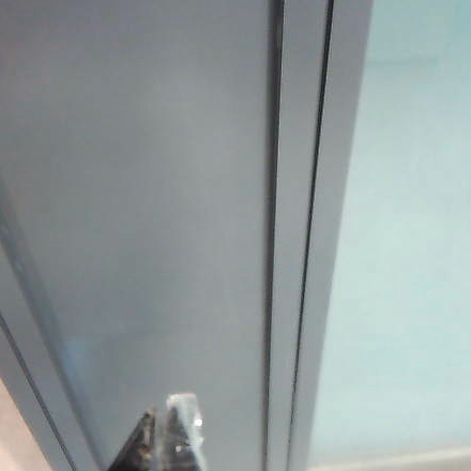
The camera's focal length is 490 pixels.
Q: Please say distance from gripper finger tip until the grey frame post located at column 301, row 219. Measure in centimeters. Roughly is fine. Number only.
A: 29
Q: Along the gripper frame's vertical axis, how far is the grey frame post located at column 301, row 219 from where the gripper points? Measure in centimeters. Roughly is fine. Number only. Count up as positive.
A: -11
